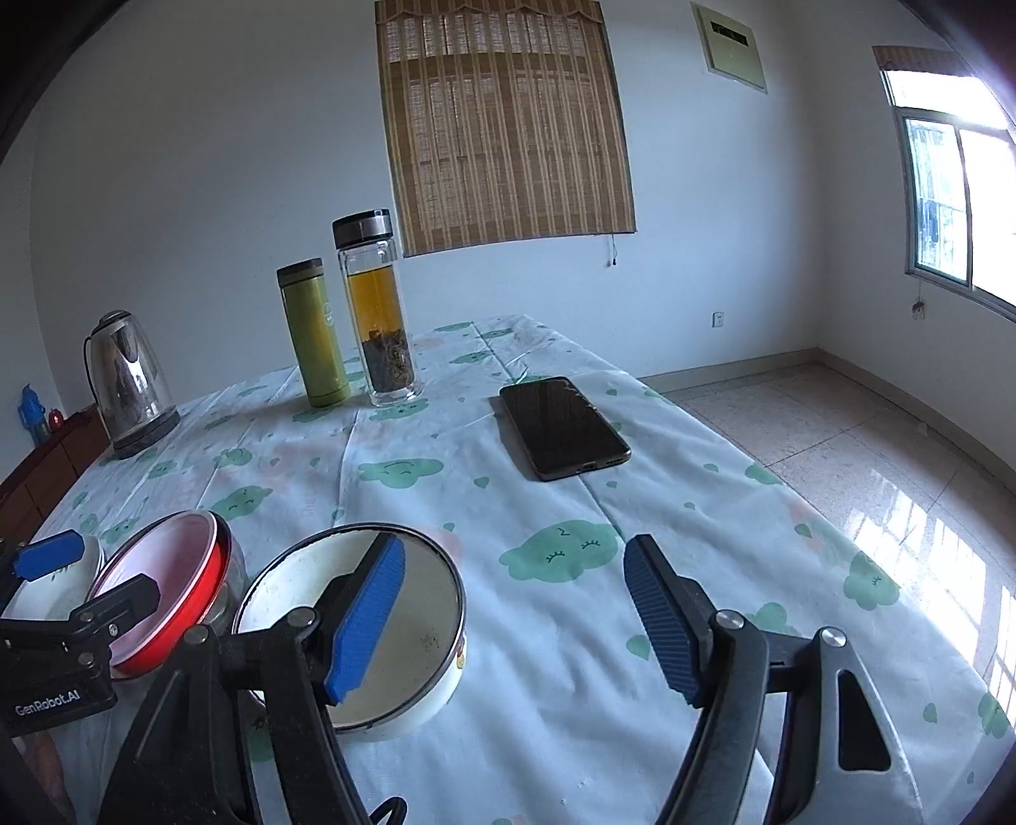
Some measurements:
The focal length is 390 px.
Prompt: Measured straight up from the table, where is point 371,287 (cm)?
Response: Its height is 13.2 cm.

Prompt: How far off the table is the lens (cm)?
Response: The camera is at 16.5 cm.

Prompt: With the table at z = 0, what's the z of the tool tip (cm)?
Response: The drop is 6.9 cm.

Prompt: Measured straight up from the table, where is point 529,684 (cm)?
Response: It's 0.0 cm up.

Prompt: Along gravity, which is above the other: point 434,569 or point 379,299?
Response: Point 379,299 is higher.

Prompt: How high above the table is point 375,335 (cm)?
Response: It's 7.9 cm up.

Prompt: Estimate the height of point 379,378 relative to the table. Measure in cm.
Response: It's 3.0 cm up.

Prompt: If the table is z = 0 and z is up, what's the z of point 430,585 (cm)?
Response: Its height is 3.3 cm.

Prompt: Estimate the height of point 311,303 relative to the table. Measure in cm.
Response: It's 12.9 cm up.

